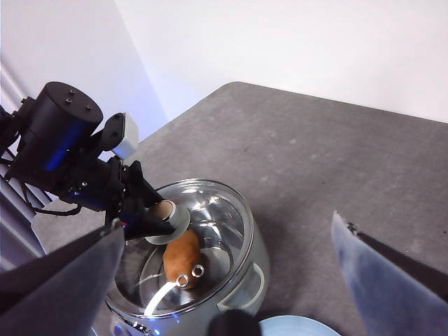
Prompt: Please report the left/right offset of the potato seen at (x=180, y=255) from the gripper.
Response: Roughly 7 centimeters to the left.

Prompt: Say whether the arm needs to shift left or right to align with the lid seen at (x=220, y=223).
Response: For the lid seen at (x=220, y=223), it's left.

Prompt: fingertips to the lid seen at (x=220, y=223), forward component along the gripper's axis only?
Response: 37 centimeters from the fingertips.

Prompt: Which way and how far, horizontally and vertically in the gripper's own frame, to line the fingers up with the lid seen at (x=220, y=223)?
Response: Shift 1 centimeter to the left and 22 centimeters down.

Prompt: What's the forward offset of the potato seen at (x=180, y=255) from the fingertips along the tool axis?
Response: Approx. 27 centimeters.

